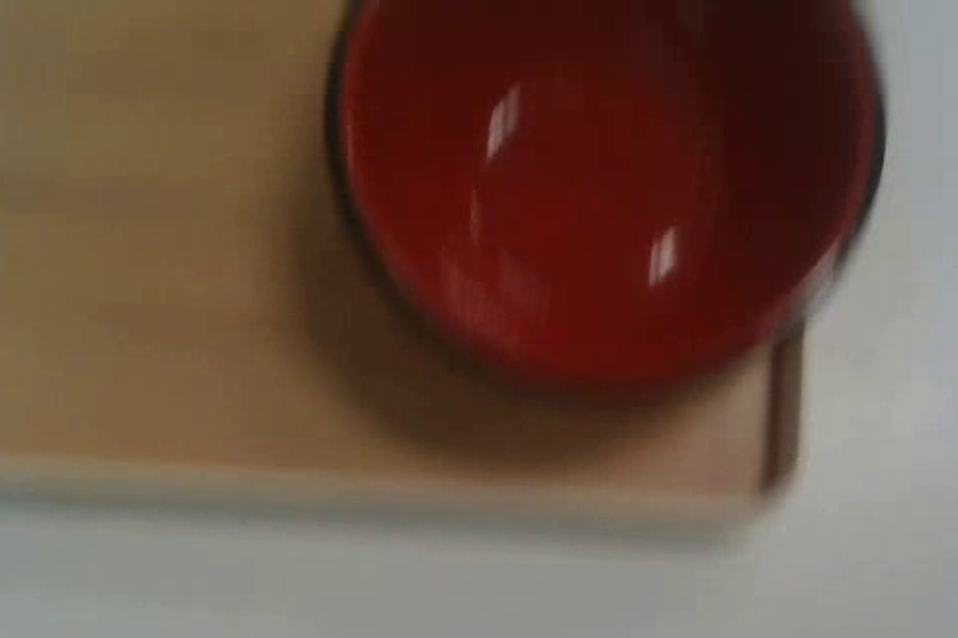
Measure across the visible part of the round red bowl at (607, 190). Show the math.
True size ≈ 14.9 cm
Opposite edges: (347, 196), (870, 196)
Size in pixels = 870 - 347 = 523 px
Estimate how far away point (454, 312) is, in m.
0.334
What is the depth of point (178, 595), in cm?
37.7
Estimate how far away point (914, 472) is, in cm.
39.1
